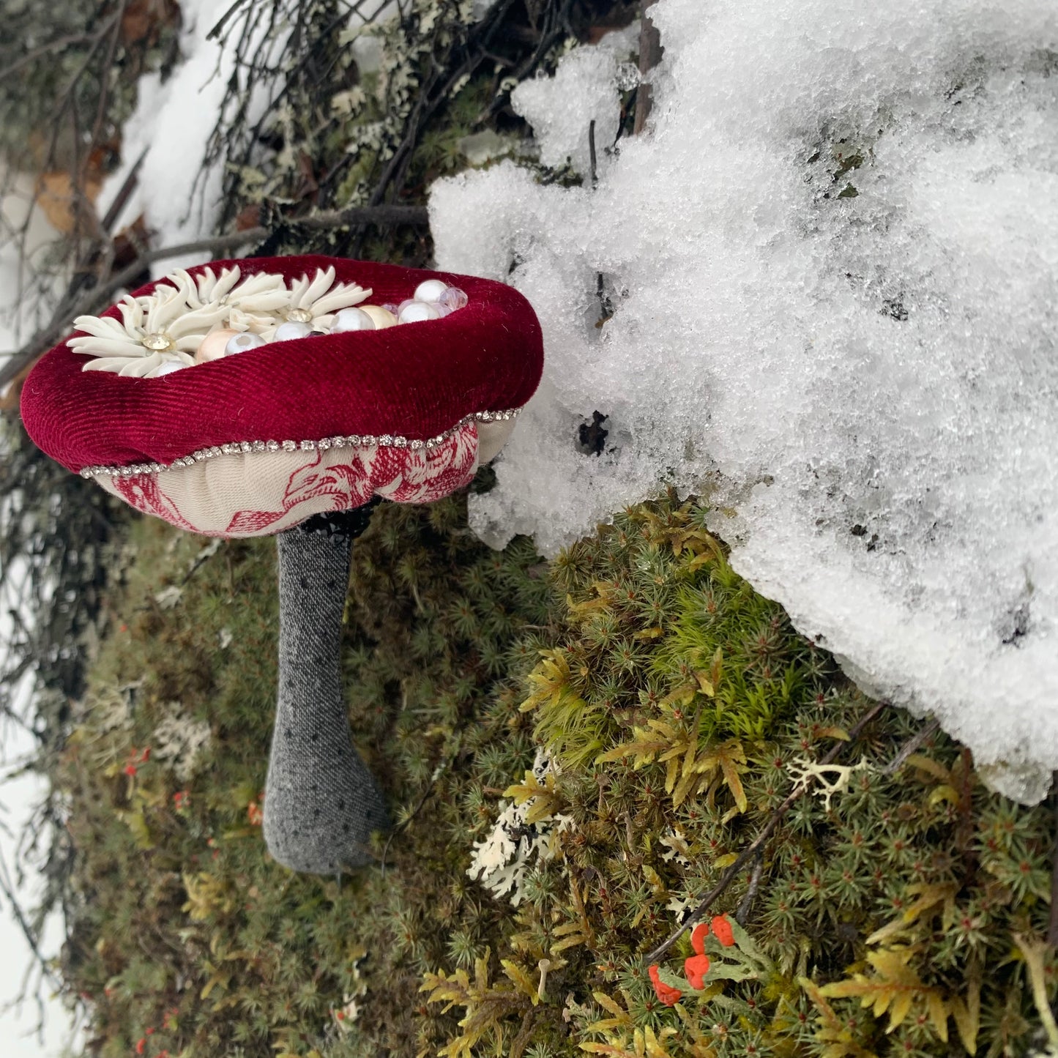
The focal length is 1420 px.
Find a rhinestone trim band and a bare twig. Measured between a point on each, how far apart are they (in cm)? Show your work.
Rhinestone trim band: pixel (296, 446), depth ≈ 26.6 cm
Bare twig: pixel (761, 837), depth ≈ 27.4 cm
Gap across the image ≈ 11.6 cm
Depth gap = 27.4 - 26.6 = 0.8 cm
Straight-line distance = √(gap across the image² + depth gap²) = √(11.6² + 0.8²) = 11.6 cm
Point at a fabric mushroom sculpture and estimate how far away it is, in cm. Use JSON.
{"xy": [293, 455], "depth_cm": 26.8}
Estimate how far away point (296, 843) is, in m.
0.365
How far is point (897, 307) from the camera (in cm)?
28.7
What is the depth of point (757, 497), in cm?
29.2
